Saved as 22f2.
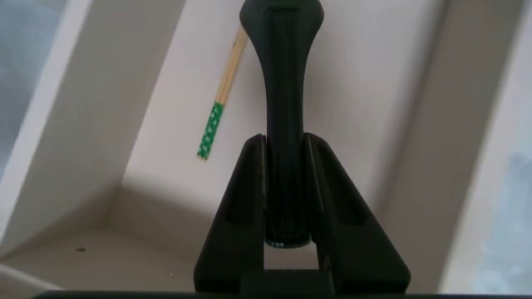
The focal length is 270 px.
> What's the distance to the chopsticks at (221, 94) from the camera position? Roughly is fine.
About 0.34 m.
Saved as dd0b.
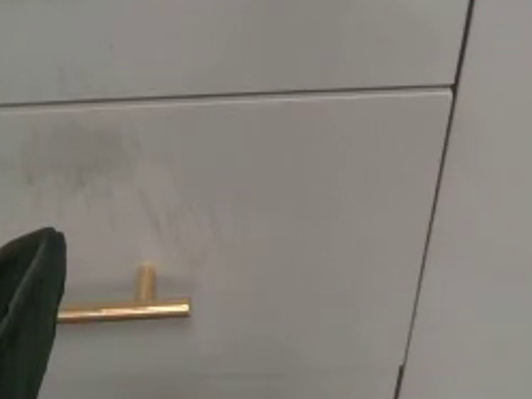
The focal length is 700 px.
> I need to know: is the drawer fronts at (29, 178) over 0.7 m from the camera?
Nope.
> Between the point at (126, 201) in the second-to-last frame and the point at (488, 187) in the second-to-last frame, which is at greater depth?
The point at (126, 201) in the second-to-last frame.
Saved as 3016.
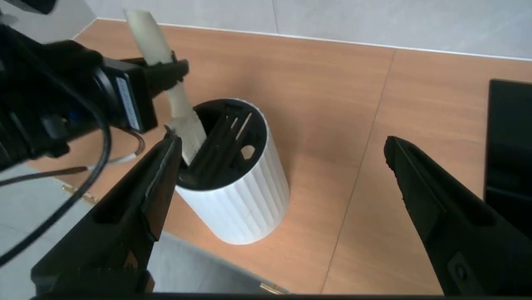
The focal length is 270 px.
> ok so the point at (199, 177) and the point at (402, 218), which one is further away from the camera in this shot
The point at (402, 218).
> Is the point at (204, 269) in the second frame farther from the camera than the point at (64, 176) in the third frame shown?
Nope.
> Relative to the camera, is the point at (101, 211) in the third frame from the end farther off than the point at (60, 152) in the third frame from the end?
Yep.
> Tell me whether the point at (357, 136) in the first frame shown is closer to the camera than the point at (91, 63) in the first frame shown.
Nope.
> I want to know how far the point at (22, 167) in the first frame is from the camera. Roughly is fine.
About 0.21 m.
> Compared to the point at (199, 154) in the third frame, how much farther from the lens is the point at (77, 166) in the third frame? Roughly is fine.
About 0.33 m.
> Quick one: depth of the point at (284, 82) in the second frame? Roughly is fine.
About 0.34 m.
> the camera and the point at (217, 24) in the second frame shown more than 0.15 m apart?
Yep.
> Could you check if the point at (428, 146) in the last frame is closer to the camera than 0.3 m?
Nope.
